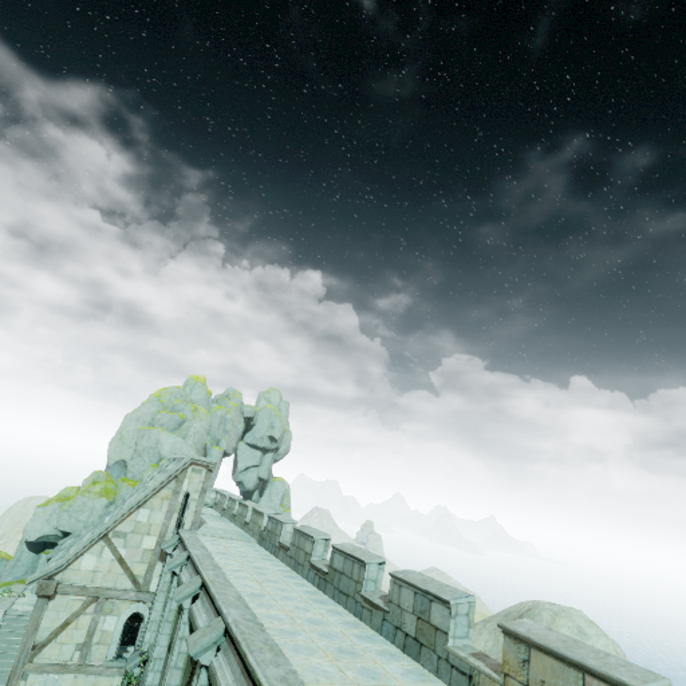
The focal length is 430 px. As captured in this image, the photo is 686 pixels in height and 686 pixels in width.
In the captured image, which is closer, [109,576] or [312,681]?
[312,681]

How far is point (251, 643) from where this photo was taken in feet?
25.1

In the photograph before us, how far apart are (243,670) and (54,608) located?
572 inches

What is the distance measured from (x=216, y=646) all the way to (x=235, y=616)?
0.74 m

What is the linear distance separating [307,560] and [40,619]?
11488 millimetres

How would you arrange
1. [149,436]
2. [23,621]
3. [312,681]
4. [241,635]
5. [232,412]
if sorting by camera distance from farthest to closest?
[232,412]
[149,436]
[23,621]
[241,635]
[312,681]

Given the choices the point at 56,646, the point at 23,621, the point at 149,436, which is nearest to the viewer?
the point at 56,646

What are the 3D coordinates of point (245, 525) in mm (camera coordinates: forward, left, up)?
(23023, 5359, -10286)

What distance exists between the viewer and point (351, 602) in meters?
11.6

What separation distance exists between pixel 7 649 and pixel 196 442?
17444 mm

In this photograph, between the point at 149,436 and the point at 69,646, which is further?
the point at 149,436

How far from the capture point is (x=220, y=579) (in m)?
11.7

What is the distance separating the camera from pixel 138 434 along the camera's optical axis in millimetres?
35299

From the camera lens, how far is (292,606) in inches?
434

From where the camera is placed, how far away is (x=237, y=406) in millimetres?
45935

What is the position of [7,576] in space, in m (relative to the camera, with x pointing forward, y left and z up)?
(29.83, 24.26, -17.23)

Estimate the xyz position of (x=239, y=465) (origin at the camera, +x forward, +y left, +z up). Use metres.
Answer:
(52.02, 12.89, -15.73)

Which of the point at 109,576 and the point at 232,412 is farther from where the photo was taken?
the point at 232,412

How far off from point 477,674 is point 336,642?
3006 millimetres

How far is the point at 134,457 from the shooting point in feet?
113

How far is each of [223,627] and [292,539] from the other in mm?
7873

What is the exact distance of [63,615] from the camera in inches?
666

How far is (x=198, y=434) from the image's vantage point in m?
36.7
